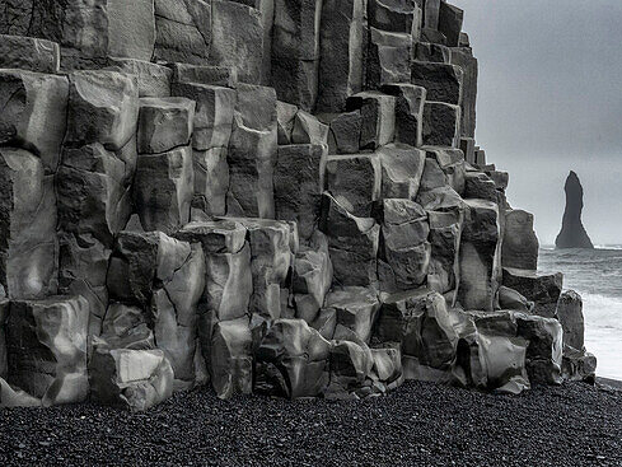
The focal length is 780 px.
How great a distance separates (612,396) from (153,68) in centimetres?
1001

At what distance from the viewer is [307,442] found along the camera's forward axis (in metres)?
9.72

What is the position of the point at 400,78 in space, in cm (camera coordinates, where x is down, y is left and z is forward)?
(-365, -210, 1827)

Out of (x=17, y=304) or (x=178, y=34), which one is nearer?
(x=17, y=304)

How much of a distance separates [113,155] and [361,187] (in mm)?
4787

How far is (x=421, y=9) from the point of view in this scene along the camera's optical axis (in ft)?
72.6

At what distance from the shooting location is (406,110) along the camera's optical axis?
671 inches

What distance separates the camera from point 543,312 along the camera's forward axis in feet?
54.1

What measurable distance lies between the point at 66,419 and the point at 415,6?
13832 mm

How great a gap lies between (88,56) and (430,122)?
26.7 ft

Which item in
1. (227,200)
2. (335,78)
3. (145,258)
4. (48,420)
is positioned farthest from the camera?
(335,78)

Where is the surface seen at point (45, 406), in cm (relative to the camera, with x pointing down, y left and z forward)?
(226, 348, 1022)

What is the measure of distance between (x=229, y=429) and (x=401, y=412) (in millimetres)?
2735

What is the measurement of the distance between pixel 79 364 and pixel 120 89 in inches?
165

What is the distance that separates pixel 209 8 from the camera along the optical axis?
610 inches

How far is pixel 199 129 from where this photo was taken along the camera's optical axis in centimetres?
1329

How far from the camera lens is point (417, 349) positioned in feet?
44.4

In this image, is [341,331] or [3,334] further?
[341,331]

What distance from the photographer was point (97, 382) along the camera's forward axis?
1065 centimetres

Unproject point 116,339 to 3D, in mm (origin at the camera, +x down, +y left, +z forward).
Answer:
(1543, 2843, 11401)

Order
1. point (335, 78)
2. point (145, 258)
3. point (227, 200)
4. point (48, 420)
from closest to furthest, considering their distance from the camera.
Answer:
point (48, 420) → point (145, 258) → point (227, 200) → point (335, 78)

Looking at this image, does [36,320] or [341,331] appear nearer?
[36,320]

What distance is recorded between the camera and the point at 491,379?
13.5m
